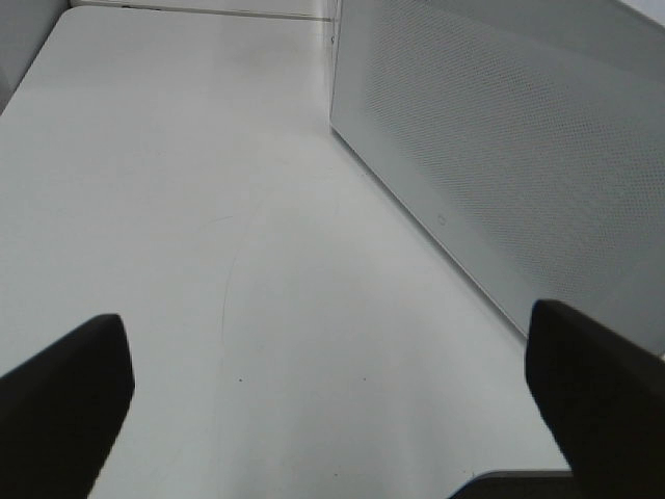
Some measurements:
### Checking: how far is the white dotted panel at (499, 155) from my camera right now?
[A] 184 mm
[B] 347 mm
[B] 347 mm

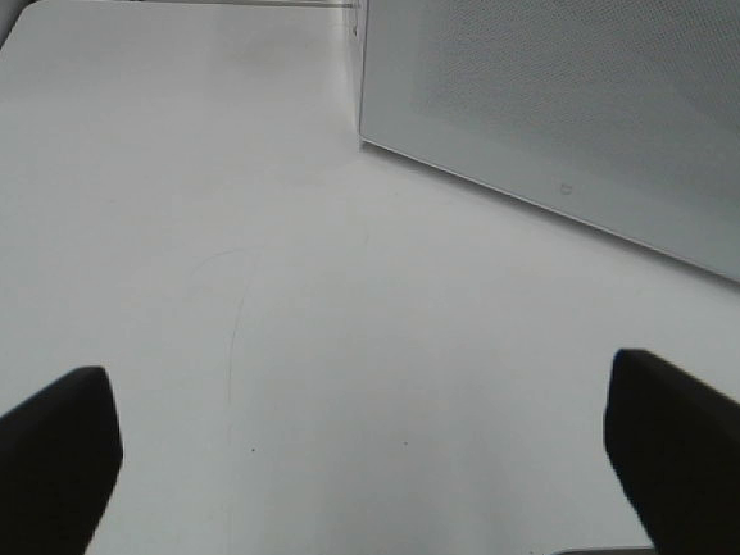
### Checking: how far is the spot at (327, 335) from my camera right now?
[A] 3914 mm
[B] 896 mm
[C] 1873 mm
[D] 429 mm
[D] 429 mm

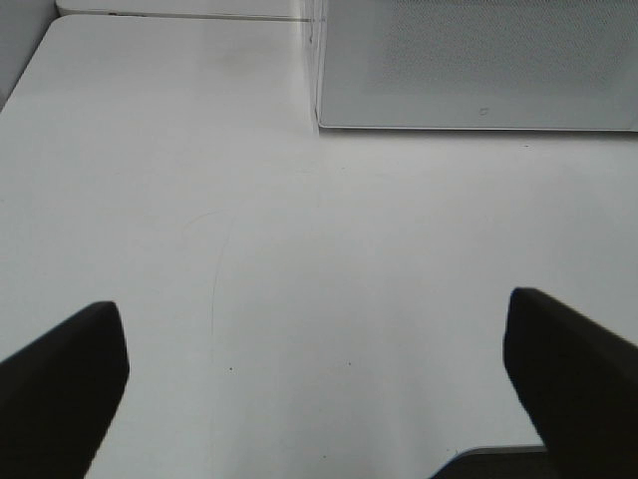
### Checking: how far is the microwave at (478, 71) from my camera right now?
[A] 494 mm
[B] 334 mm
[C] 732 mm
[A] 494 mm

